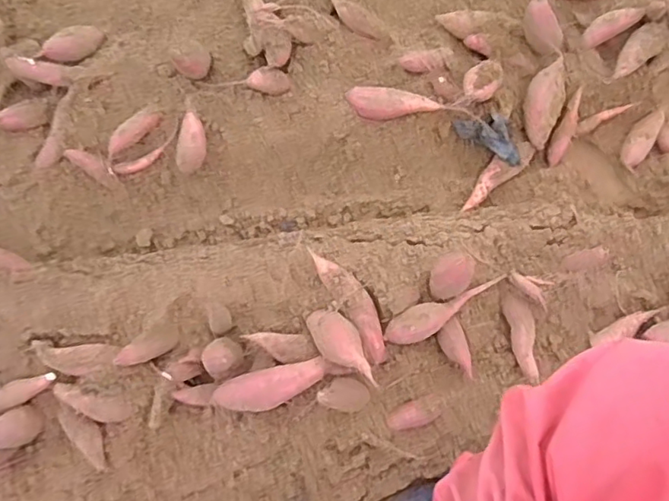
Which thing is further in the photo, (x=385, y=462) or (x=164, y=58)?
(x=164, y=58)

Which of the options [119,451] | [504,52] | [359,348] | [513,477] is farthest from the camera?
[504,52]

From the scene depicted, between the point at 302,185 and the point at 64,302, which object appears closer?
the point at 64,302

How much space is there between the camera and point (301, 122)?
1.420m

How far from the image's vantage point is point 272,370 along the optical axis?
1.171 meters

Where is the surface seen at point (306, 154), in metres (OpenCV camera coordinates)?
(-0.058, -0.237, 1.435)

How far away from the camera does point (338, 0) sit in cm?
142.0

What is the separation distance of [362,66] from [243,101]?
30.3 cm

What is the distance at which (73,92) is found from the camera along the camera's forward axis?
1.424m

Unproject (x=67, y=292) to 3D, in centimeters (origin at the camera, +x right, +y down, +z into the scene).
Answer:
(-54.4, 8.4, 130.9)

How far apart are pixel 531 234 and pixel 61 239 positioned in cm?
110.2

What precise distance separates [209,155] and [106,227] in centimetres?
29.3

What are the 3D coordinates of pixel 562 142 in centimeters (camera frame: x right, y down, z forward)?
(57.5, -27.1, 136.7)

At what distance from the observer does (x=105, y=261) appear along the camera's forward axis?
4.559 ft

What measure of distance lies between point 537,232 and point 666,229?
28.9 centimetres

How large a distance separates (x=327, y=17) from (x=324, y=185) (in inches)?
16.42

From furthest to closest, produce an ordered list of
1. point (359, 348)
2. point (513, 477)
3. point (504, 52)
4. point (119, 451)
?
point (504, 52) > point (119, 451) > point (359, 348) > point (513, 477)

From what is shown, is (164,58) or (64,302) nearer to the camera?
(64,302)

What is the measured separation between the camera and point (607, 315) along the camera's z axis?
1.203 meters

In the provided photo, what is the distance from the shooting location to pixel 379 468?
1.208 meters

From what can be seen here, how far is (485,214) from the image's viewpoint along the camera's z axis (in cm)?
132.6

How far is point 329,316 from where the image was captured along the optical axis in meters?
1.139

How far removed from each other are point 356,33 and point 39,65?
0.718 m
